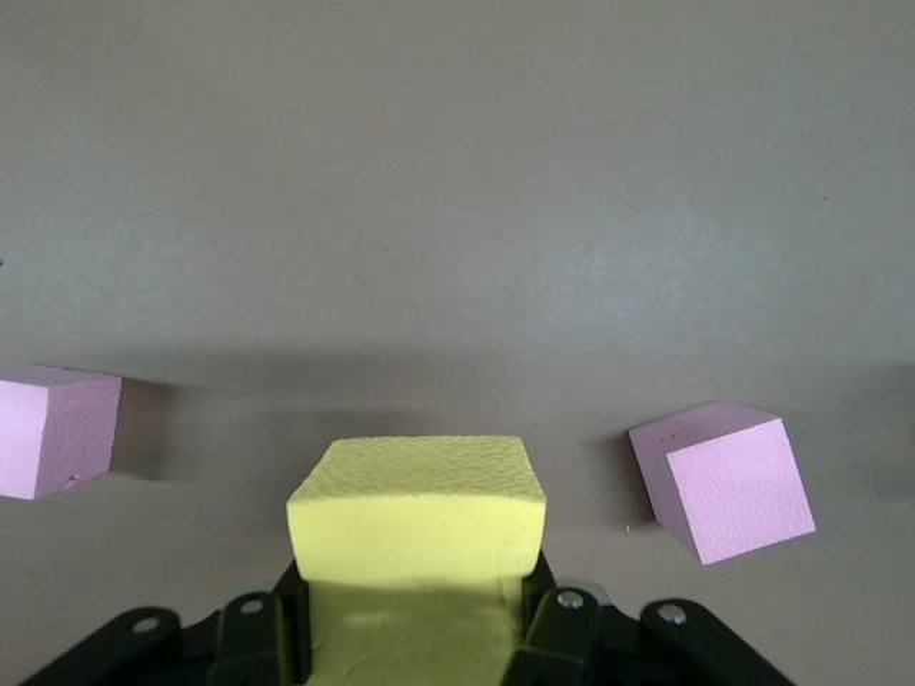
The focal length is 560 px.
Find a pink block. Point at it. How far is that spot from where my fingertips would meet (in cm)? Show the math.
Where the fingertips would meet: pixel (424, 546), depth ≈ 16.4 cm
Pink block: pixel (719, 470), depth ≈ 27.3 cm
Ahead = object depth − fingertip depth = 27.3 − 16.4 = 10.9 cm
Right of the fingertips ≈ 14.0 cm
Down from the fingertips ≈ 0.3 cm
Straight-line distance = √(ahead² + right² + down²) = √(10.9² + 14.0² + 0.3²) = 17.7 cm
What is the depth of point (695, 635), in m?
0.100
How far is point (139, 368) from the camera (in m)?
0.337
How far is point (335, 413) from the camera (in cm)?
33.6
